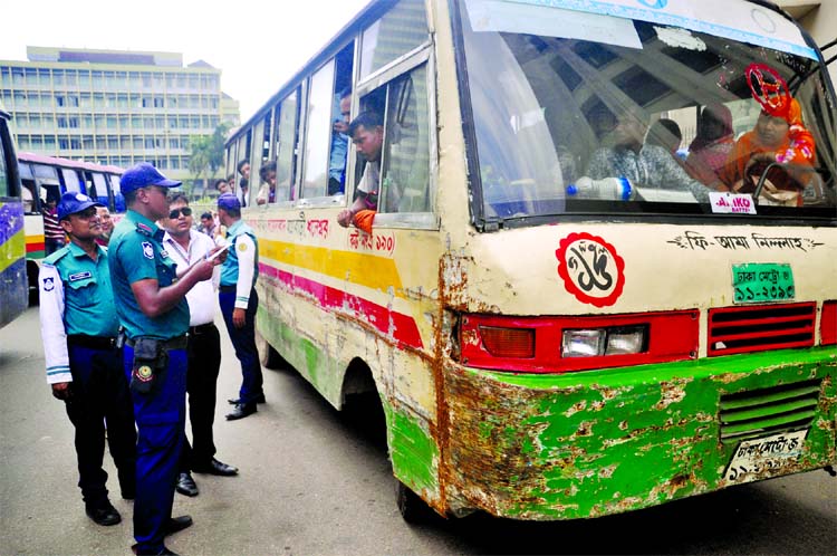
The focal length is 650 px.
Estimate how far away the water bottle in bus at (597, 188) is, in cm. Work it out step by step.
Endpoints: (566, 187), (635, 189)
Real size ≈ 29.5 cm
Size in pixels = √((635 − 566)² + (189 − 187)²) = 69 px
Depth = focal length × real size / size in pixels = 650 × 29.5 / 69 = 277.9 cm
